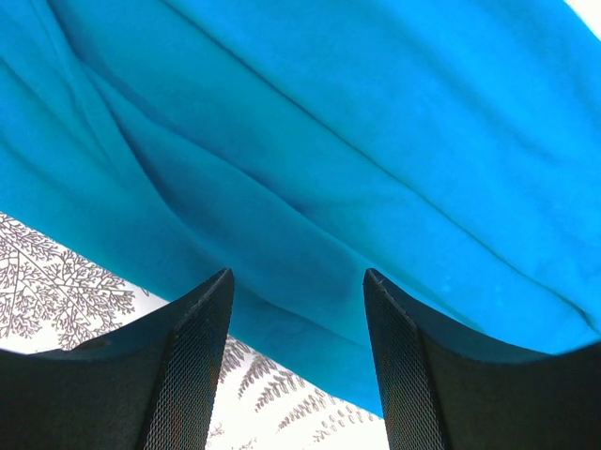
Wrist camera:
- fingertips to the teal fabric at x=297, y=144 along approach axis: 5 centimeters.
